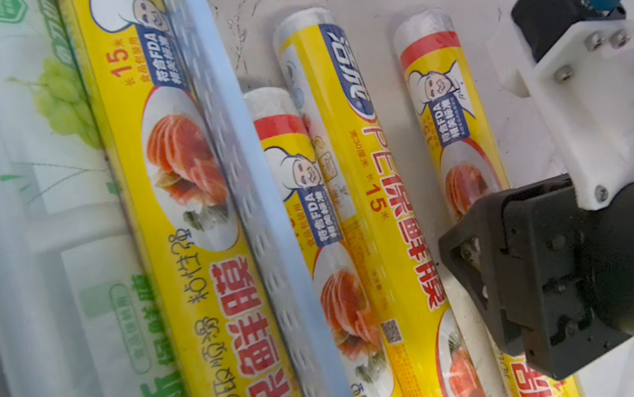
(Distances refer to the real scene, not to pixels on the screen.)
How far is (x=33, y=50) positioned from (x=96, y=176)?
0.05 metres

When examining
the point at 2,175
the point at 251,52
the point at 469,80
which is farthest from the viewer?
the point at 251,52

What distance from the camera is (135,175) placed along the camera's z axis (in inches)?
6.92

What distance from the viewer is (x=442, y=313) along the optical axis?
7.45 inches

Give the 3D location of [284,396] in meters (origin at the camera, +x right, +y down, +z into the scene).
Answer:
(-0.011, 0.073, 0.165)

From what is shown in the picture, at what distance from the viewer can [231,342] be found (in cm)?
16.3

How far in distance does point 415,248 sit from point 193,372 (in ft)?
0.35

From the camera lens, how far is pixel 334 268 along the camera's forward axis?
7.28 inches

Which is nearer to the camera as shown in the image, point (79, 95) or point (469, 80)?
point (79, 95)

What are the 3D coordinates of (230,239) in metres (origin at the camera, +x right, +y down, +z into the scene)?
(-0.033, 0.016, 0.177)

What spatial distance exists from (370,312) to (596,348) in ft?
0.32

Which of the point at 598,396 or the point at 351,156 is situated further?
the point at 598,396

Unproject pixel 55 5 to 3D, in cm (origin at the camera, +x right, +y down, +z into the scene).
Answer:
(-10.7, -7.7, 19.9)

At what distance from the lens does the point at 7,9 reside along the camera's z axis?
0.18 meters

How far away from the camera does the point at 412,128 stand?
258mm

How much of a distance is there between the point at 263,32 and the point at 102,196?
0.13 m

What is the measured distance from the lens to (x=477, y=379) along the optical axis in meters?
0.19

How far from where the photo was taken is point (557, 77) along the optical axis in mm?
151

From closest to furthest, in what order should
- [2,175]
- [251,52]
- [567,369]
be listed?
[567,369] → [2,175] → [251,52]

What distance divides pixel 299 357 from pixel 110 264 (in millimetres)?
77

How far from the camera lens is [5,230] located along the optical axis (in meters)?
0.16

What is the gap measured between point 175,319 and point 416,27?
19.2cm

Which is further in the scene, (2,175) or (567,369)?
(2,175)
